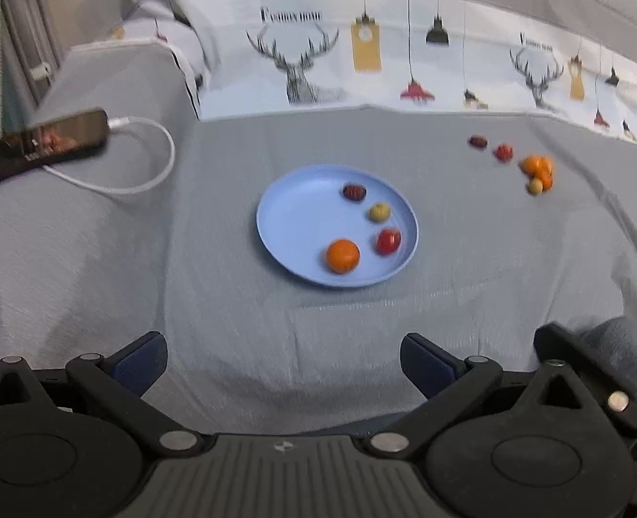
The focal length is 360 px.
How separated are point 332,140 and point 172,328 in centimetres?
39.1

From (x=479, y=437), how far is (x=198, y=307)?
0.353m

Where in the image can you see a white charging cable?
(145, 187)

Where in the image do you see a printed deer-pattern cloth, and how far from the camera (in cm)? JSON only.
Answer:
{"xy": [394, 62], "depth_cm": 67.6}

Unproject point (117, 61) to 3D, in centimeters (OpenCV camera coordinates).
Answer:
(-28.2, -28.4, 40.0)

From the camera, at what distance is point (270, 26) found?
1.993 feet

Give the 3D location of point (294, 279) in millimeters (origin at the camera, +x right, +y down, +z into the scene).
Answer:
(-27, 23, 401)

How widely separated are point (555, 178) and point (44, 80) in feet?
3.692

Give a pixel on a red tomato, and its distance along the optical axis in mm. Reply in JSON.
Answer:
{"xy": [389, 241], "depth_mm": 418}

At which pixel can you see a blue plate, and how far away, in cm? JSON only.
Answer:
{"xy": [297, 216], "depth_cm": 45.3}

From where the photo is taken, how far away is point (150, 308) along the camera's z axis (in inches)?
12.84

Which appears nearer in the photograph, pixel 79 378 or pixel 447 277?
pixel 79 378

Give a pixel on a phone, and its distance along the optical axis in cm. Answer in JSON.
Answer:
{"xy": [41, 146], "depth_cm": 26.6}

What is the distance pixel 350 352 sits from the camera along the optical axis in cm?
35.6

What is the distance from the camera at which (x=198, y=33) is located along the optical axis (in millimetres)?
563

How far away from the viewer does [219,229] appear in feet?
1.446

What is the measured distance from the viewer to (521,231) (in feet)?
1.536

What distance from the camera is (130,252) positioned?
0.313 meters

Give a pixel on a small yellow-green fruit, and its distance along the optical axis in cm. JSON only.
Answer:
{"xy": [536, 186], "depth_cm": 52.0}

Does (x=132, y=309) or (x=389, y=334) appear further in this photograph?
(x=389, y=334)

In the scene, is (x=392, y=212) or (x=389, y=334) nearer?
(x=389, y=334)

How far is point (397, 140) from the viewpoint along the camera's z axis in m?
0.583

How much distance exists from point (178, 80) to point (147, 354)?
1.667 feet
